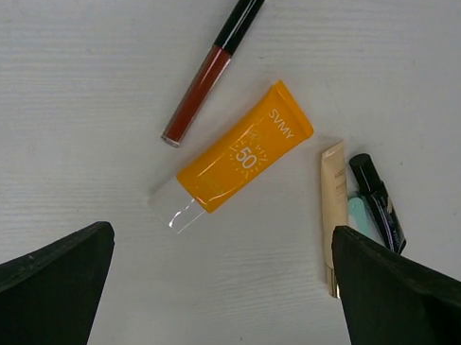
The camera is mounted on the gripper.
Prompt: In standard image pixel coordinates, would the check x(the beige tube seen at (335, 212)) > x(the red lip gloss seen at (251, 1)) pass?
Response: Yes

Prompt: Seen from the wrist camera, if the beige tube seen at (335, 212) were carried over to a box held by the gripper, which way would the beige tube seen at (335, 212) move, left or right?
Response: Left

